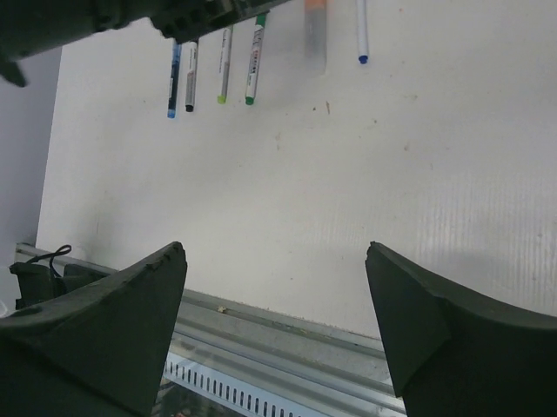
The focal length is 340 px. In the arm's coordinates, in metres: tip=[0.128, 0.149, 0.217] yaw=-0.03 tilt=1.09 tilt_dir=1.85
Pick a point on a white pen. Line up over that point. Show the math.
White pen: pixel (360, 56)
Where the gripper would land: (387, 252)
Gap right in the picture ≈ -0.017 m
Gap up in the picture ≈ 0.204 m
Picture right, in the arm's axes = (cos(yaw), sin(yaw)) = (cos(-0.03), sin(-0.03)) = (1.000, -0.030)
Picture up, in the arm's axes = (-sin(yaw), cos(yaw)) = (0.030, 1.000)
Move = gap right × picture right + gap up × picture up = -0.017 × (1.000, -0.030) + 0.204 × (0.030, 1.000) = (-0.011, 0.205) m
Goal = tip + move = (0.128, 0.149) + (-0.011, 0.205) = (0.117, 0.354) m
Length of the move = √((-0.011)² + 0.205²) = 0.205 m
Already lined up (within 0.02 m)? 0.205 ≥ 0.02, so no
